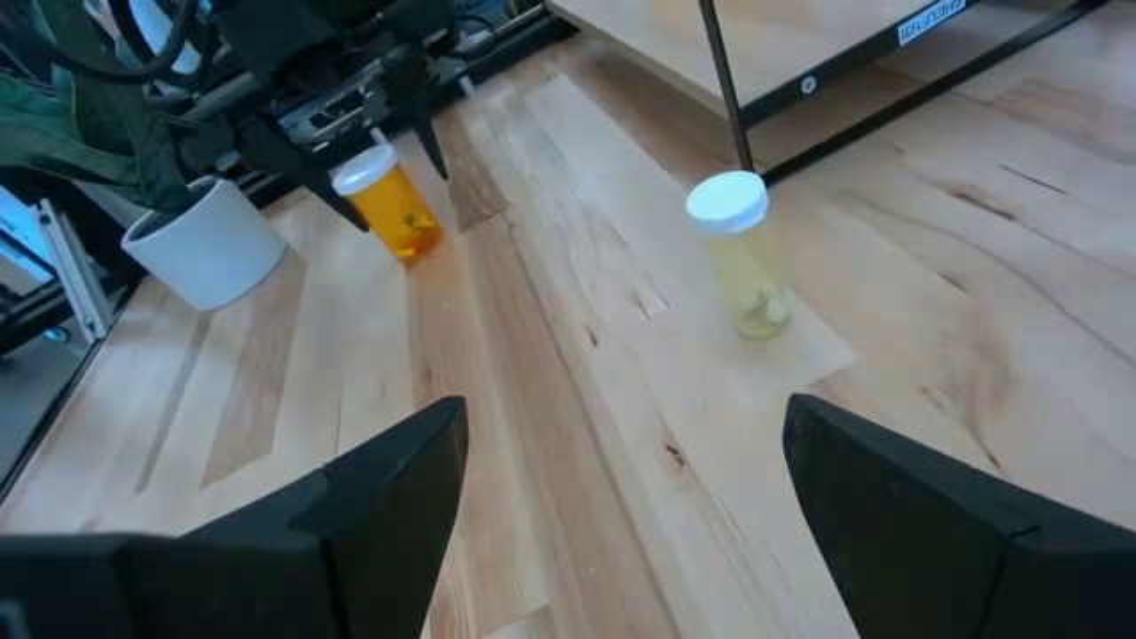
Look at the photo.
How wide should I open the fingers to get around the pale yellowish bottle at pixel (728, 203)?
Roughly 2.3 cm.
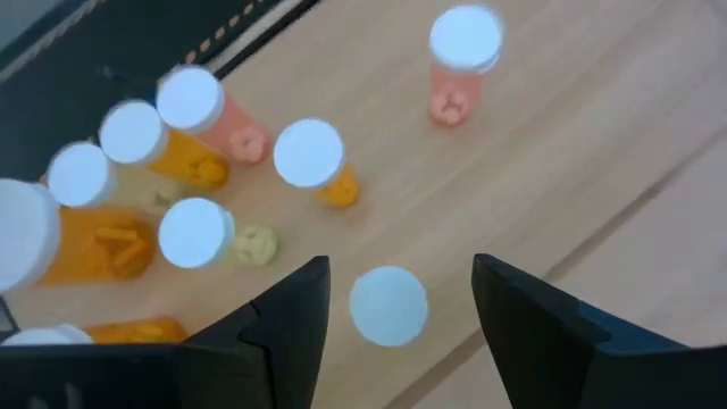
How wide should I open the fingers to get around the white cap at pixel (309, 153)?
Roughly 2.7 cm.
